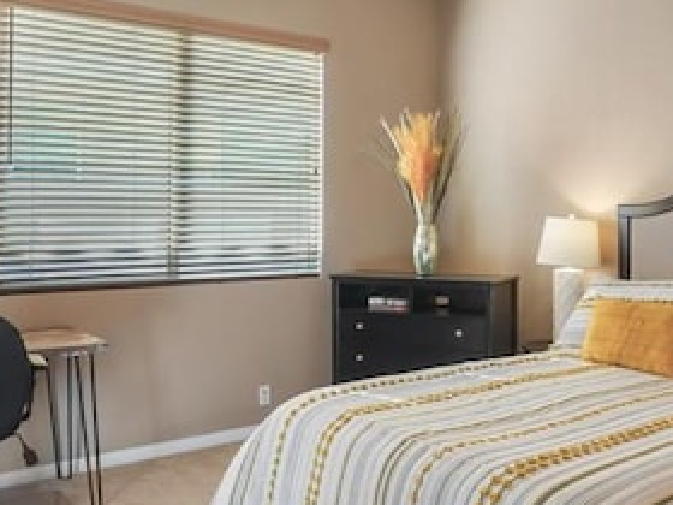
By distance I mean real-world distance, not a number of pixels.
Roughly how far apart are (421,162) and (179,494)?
2246 millimetres

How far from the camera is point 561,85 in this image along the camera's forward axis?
14.4 ft

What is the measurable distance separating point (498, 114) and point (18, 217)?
8.88 ft

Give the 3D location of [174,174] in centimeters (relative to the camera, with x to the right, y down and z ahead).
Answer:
(-84, -42, 444)

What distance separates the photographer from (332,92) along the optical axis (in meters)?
4.91

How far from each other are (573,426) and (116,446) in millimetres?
2750

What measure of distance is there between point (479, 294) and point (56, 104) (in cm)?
234

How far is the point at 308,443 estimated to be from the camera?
2445mm

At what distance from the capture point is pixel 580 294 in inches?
157

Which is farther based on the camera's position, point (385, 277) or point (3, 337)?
point (385, 277)

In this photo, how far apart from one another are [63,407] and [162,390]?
0.48 metres

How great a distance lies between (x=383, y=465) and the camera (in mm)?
2137

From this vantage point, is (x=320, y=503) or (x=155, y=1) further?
(x=155, y=1)

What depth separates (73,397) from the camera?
414 cm

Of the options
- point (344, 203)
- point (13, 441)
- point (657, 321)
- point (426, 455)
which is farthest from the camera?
point (344, 203)

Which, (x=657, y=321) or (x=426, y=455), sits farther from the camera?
(x=657, y=321)

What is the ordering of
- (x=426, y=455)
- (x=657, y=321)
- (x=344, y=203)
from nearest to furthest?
(x=426, y=455)
(x=657, y=321)
(x=344, y=203)

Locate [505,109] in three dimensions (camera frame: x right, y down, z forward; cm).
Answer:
(106, -89, 477)

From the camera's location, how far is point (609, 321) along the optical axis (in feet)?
10.3

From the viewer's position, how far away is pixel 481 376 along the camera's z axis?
288cm

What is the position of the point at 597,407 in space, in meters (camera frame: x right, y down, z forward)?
(0.83, 0.49, 2.40)

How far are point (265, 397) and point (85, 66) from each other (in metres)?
2.03

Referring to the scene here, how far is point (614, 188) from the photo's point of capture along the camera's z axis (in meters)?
4.08
